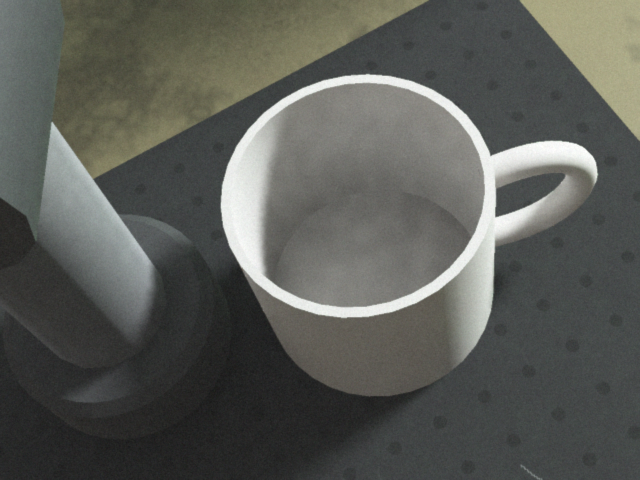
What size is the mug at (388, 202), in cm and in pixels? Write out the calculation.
True size ≈ 9.9 cm
Edge pixels: (281, 343), (459, 109)
Size in the image = √((459 − 281)² + (343 − 109)²) = 294 px
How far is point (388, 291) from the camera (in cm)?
36.3
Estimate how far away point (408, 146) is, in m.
0.348
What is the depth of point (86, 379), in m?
0.332
